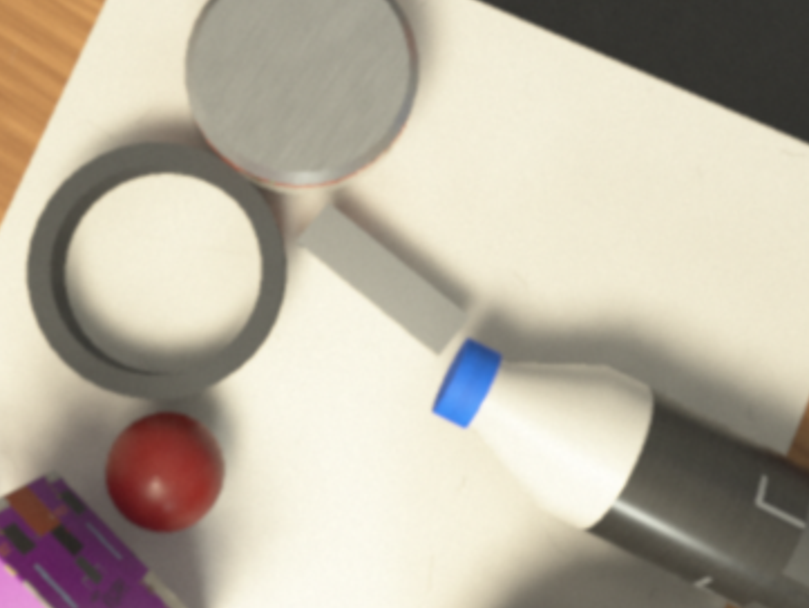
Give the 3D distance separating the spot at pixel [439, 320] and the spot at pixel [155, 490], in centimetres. 11.7
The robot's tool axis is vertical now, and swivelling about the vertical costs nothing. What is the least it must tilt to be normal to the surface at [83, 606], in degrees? 90
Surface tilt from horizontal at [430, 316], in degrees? 0
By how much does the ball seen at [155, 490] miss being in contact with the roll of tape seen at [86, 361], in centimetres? 0.5
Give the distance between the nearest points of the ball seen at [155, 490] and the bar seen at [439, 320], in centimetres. 7.3
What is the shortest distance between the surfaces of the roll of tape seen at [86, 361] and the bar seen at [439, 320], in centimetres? 0.5
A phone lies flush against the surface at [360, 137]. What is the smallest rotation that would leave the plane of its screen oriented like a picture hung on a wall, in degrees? 89
